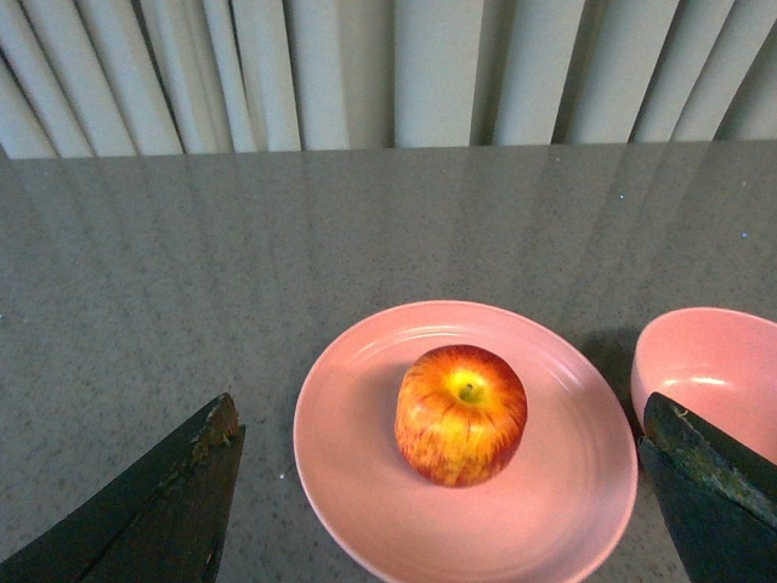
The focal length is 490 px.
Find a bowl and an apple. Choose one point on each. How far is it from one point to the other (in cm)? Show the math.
Bowl: at (710, 364), depth ≈ 32.8 cm
Apple: at (461, 413), depth ≈ 23.4 cm
Difference across the image ≈ 18.5 cm
Depth difference = 32.8 − 23.4 = 9.4 cm
Straight-line distance = √(difference across the image² + depth difference²) = √(18.5² + 9.4²) = 20.8 cm
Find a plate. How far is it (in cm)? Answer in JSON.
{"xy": [352, 474], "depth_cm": 27.6}
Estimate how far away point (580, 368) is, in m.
0.313
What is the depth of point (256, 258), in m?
0.435
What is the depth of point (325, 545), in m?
0.250
